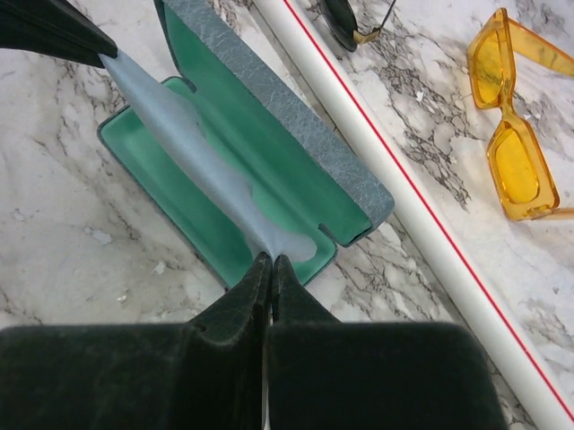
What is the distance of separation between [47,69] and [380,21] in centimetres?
25.1

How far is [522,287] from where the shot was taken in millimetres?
237

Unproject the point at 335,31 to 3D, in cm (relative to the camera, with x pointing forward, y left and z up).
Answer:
(25.9, -3.4, 13.8)

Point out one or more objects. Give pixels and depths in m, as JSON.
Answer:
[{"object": "white pipe", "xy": [404, 206], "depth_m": 0.219}]

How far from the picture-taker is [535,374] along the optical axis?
197 mm

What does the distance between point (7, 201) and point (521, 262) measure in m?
0.343

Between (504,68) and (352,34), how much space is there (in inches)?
4.07

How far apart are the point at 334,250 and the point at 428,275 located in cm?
7.0

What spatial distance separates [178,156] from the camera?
0.150 m

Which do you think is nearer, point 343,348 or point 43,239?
point 343,348

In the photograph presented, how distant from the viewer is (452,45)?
279 mm

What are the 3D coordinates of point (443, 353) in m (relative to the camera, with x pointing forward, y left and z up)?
(0.031, -0.014, -0.012)

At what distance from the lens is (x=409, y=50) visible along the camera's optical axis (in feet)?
0.900

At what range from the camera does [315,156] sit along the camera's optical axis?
155 mm

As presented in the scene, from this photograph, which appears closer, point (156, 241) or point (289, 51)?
point (156, 241)

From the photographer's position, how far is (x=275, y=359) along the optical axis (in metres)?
0.031

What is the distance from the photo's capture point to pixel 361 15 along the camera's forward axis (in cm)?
27.8
